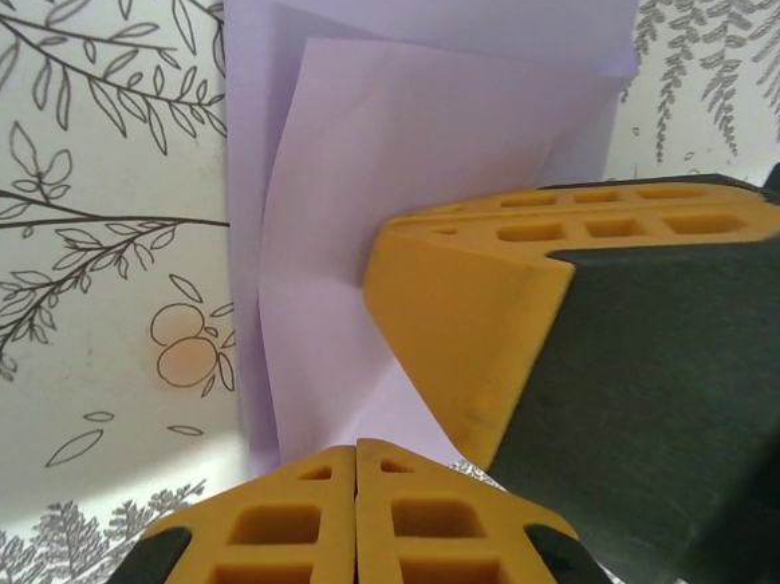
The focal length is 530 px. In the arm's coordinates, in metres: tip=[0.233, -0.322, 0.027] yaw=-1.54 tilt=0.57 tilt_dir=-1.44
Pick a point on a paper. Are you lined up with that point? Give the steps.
Paper: pixel (540, 4)
Where the gripper would land: (306, 413)
Error right in the image: about 0.055 m
Error up in the image: about 0.077 m
Image right, in the arm's axes = (cos(yaw), sin(yaw)) = (cos(-1.54), sin(-1.54)) = (0.031, -1.000)
Image up, in the arm's axes = (-sin(yaw), cos(yaw)) = (1.000, 0.031)
Move = error right * image right + error up * image up = 0.055 * (0.031, -1.000) + 0.077 * (1.000, 0.031) = (0.079, -0.053) m
Goal = tip + move = (0.233, -0.322) + (0.079, -0.053) = (0.312, -0.375) m
Length of the move = sqrt(0.079^2 + (-0.053)^2) = 0.095 m
Lined up (within 0.02 m)? 0.095 >= 0.02, so no
